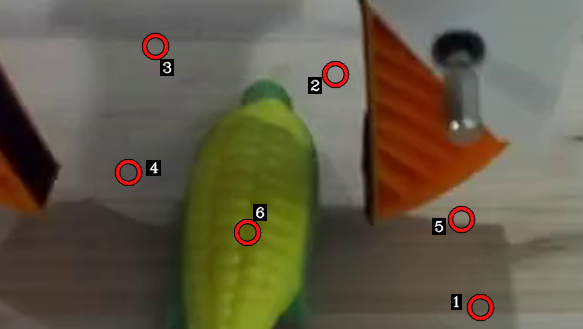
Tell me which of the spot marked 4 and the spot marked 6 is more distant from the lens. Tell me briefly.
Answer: It's the spot marked 4.
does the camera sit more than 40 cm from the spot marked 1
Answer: nope
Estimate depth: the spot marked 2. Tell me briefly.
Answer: The depth is 26.9 cm.
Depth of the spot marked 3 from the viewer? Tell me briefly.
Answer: I'd estimate 28.7 cm.
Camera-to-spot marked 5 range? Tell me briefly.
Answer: It's roughly 20.7 cm from the lens.
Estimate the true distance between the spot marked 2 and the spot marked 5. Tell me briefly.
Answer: That's roughly 8.8 cm.
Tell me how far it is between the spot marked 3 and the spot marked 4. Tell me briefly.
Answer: Best guess: 7.5 cm.
